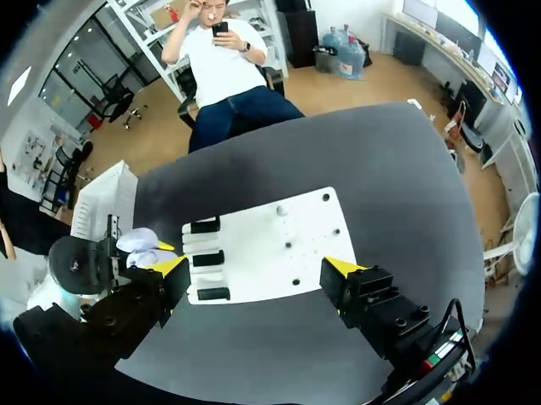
Which is at less depth: pixel x=219, y=205 or pixel x=305, y=54?

pixel x=219, y=205

Taking pixel x=302, y=148 as the reference, how far behind it is pixel x=317, y=56 in depth in mm? No need to be exact.

1008

Verify: pixel x=215, y=113 has smaller depth from the camera than pixel x=291, y=329. (Y/N)

N

Give an estimate of the distance between pixel x=291, y=329 and pixel x=219, y=205. Answer in mm. No need to be exact.

264

What's the range from the camera to pixel x=266, y=80 in mm? No need to be exact.

925

Work out how far pixel x=305, y=54 is from pixel x=266, y=80. Answer in mm. No need to be exact.

1080

